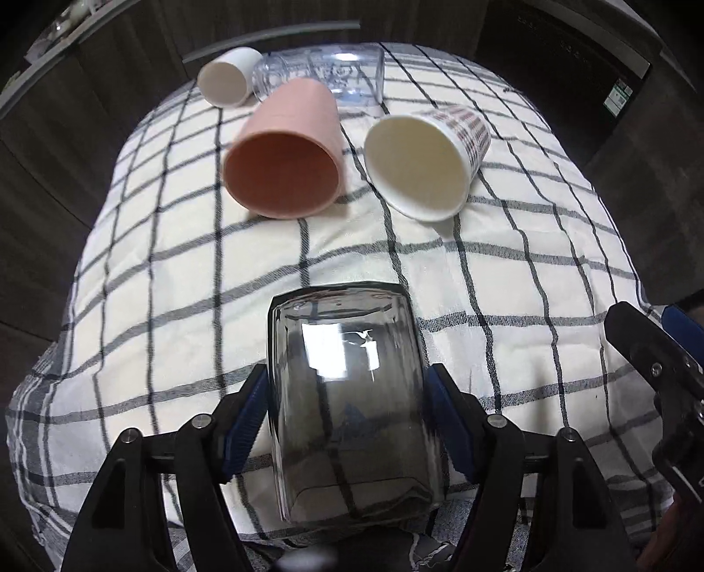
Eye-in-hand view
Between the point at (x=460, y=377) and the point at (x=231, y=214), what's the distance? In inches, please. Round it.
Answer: 8
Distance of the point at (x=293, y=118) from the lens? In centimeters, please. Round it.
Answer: 12
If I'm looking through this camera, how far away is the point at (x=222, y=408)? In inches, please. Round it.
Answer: 3
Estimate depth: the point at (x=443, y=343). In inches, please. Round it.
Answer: 6
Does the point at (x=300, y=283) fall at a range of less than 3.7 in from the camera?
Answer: Nope
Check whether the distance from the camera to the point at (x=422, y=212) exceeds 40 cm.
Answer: Nope
